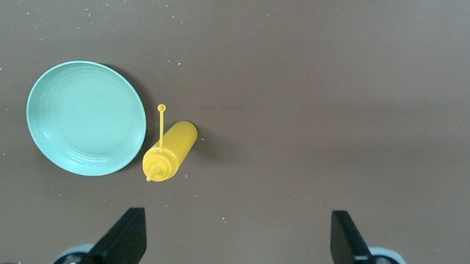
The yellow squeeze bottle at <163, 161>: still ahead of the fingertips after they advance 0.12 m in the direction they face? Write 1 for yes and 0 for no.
1
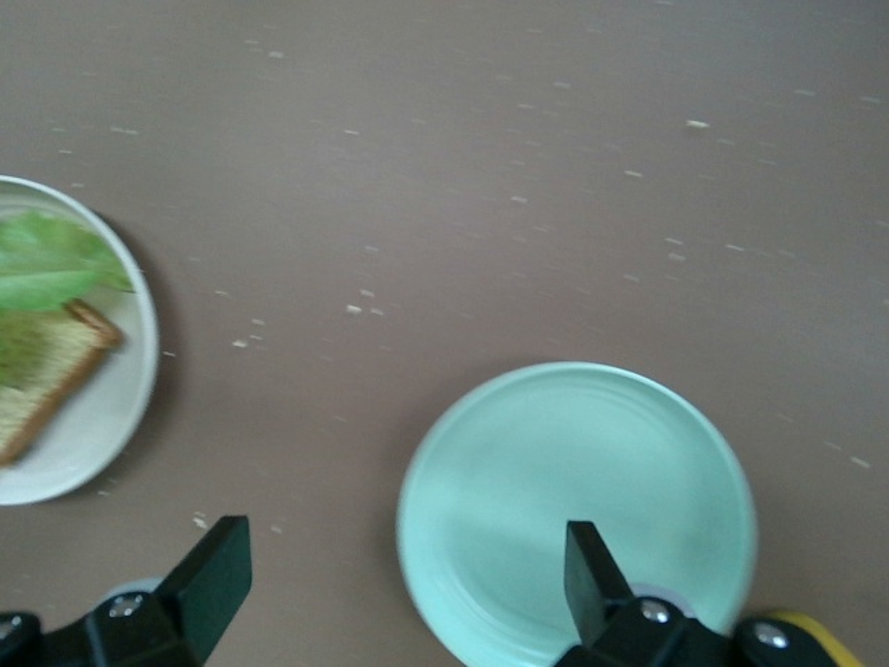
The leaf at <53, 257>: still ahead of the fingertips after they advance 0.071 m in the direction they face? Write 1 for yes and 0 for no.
1
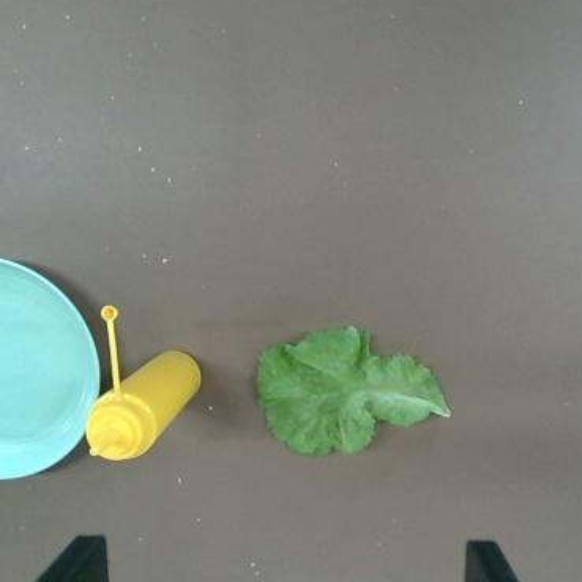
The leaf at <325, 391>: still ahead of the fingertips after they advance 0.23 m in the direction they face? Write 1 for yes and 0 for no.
1
